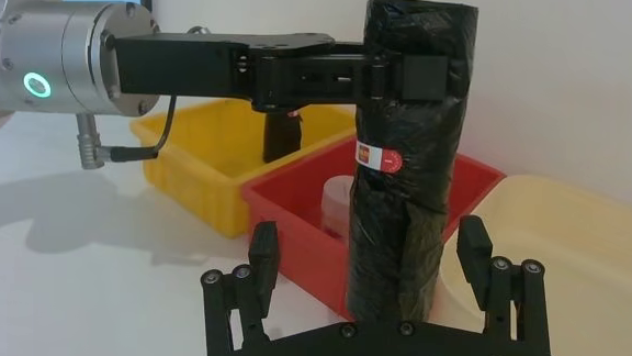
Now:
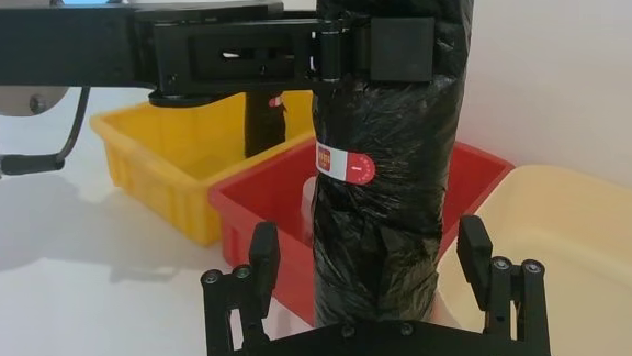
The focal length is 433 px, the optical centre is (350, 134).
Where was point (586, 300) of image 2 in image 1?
[566, 294]
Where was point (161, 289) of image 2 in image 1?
[195, 273]
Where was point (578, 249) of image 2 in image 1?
[561, 251]
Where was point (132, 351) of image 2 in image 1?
[173, 322]
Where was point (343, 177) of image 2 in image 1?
[378, 167]
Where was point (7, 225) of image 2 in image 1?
[56, 214]
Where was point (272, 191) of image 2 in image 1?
[293, 191]
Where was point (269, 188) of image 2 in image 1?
[290, 188]
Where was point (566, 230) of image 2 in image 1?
[551, 233]
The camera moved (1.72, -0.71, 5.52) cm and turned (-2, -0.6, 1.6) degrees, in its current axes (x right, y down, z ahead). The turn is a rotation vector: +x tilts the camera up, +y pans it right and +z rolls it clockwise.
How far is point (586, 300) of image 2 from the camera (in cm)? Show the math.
In image 1: (566, 294)
Lens distortion: small
With the camera's turn undone = (566, 294) rotated by (2, 0.6, -1.6) degrees = (573, 272)
Shift in y = 272 - 300 = -28 px
Pixels from centre = 272 - 134 = 138 px
Depth = (focal length * move down - pixels from centre * move ahead) / shift = (433 * (-0.71) - 138 * 5.52) / (-28) = (-307.43 - 761.76) / (-28) = -1069.19 / (-28) = 38.2 cm
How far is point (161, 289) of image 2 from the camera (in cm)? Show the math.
In image 1: (195, 273)
Lens distortion: small
With the camera's turn undone = (195, 273) rotated by (2, 0.6, -1.6) degrees = (205, 260)
Shift in x = 205 - 161 = 44 px
Pixels from centre = 205 - 350 = -145 px
Depth = (focal length * move right - pixels from centre * move ahead) / shift = (433 * 1.72 - (-145) * 5.52) / 44 = (744.76 - (-800.4)) / 44 = 1545.16 / 44 = 35.1 cm
